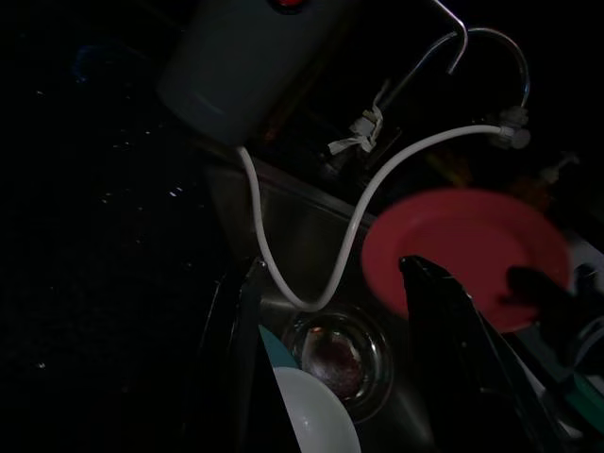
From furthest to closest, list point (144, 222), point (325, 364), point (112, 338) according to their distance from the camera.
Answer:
point (325, 364), point (144, 222), point (112, 338)

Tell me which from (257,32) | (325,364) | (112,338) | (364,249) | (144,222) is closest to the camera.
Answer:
(112,338)

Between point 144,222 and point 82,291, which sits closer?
point 82,291

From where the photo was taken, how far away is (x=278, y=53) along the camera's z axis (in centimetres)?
36.1

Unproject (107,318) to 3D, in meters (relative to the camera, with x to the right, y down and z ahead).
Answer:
(-0.083, 0.041, 0.163)

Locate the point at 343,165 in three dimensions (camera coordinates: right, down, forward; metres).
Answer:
(0.059, -0.085, 0.588)

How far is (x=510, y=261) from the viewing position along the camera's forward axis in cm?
41.9

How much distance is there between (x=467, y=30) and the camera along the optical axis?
1.152ft

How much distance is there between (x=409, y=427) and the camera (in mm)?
563

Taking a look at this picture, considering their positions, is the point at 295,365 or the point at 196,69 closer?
the point at 196,69

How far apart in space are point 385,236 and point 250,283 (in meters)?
0.380

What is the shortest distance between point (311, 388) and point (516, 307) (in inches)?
9.39

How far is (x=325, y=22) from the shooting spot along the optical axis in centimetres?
36.0

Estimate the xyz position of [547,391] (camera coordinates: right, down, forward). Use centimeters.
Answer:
(36.7, 25.6, 57.9)

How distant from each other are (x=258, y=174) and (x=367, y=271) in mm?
183

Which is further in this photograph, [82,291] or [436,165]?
[436,165]

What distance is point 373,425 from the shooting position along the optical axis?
1.773 ft

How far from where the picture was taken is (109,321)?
0.533ft

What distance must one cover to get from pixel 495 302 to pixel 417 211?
0.458ft

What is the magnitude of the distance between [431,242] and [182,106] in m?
0.310

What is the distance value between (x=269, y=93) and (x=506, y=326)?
0.322m

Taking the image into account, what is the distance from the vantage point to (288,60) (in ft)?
1.223

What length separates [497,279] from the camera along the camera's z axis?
40.9 cm
